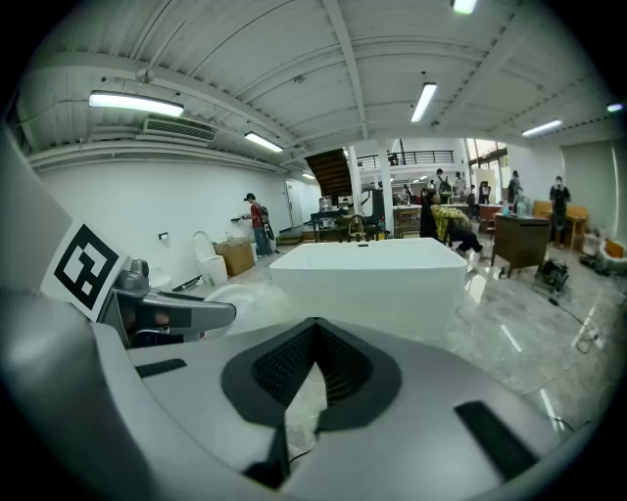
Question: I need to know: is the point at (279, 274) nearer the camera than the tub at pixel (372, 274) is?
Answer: No

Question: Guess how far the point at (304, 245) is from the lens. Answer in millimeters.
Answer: I'd say 1735 millimeters.

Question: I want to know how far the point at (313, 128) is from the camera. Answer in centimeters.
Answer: Around 288.6 centimeters.

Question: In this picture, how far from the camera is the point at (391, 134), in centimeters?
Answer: Depth: 298.4 centimeters.

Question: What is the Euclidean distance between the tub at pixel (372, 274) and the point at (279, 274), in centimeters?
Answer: Roughly 69.5 centimeters.

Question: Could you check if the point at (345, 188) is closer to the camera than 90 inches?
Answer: No

